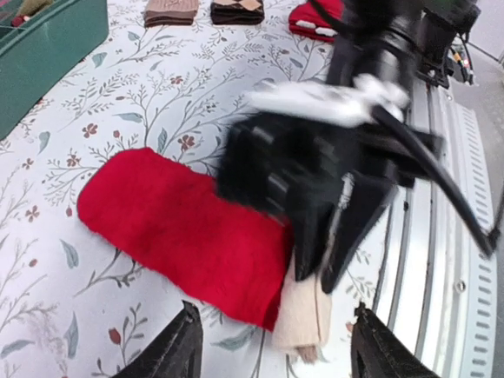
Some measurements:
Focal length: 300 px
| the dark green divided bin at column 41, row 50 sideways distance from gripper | 235 mm left |
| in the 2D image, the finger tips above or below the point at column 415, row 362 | above |
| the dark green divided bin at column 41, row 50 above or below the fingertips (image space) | above |
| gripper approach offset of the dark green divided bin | 183 mm |
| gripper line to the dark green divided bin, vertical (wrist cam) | 105 mm up |
